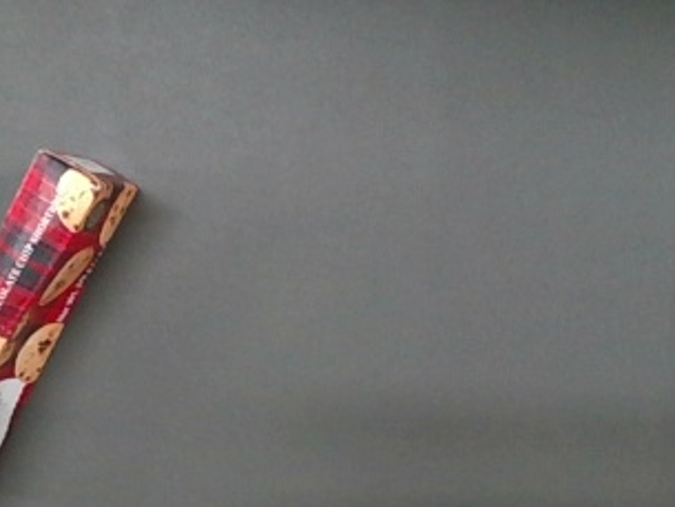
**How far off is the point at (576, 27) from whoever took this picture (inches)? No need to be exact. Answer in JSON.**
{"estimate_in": 21}

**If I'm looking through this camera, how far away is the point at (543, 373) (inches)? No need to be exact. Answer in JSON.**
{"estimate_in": 22}

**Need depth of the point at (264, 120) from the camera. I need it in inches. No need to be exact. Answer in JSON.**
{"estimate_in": 21}

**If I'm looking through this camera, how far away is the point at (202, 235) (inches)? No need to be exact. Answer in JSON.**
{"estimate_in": 21}

